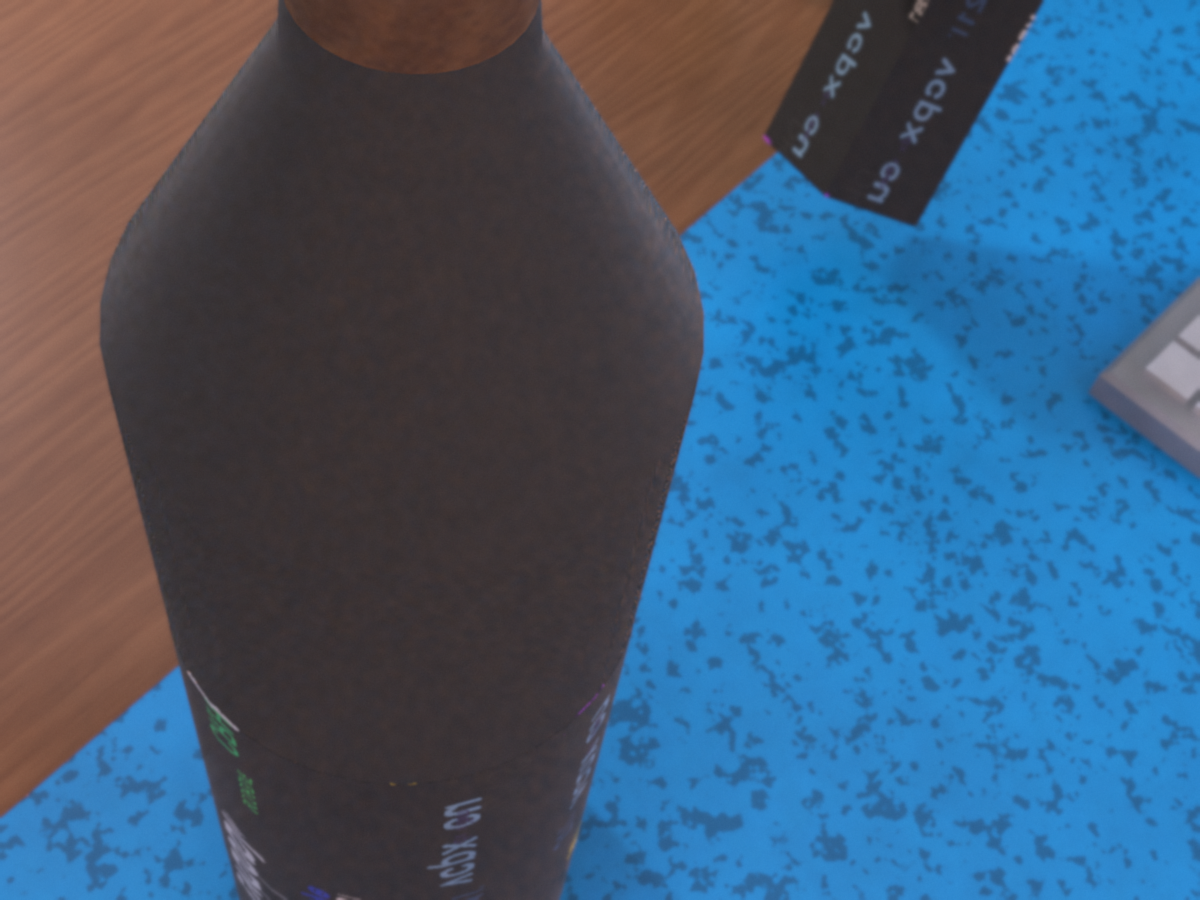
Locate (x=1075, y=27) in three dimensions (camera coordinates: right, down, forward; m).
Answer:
(0.180, -0.160, 0.636)

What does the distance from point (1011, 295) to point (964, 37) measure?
0.101 m

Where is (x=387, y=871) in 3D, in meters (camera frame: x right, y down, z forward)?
(-0.041, 0.082, 0.328)

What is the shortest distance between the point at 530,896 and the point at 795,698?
12.3 centimetres

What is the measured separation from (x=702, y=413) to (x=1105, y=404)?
0.131 metres

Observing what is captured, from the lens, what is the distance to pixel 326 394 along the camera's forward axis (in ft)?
0.692

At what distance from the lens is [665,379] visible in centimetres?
23.5

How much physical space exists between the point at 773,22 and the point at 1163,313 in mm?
180

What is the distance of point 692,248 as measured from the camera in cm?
56.0

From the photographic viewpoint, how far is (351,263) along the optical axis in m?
0.202

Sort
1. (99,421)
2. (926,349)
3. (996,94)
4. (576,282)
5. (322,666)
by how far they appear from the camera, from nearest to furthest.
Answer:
(576,282)
(322,666)
(99,421)
(926,349)
(996,94)

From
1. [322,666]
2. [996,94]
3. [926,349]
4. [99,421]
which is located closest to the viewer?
[322,666]

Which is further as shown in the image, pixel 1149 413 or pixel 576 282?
pixel 1149 413

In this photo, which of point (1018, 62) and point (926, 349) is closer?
point (926, 349)

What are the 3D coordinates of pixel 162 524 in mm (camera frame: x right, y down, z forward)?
(-64, 11, 245)

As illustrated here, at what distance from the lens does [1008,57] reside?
0.506 meters

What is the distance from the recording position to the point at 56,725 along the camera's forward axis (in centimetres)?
44.9

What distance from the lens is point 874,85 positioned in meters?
0.500

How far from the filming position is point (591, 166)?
0.704 ft

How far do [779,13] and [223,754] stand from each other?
40.4cm

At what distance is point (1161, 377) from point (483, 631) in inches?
13.72

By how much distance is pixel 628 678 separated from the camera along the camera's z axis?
47.4 centimetres

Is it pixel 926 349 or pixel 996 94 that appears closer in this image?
pixel 926 349
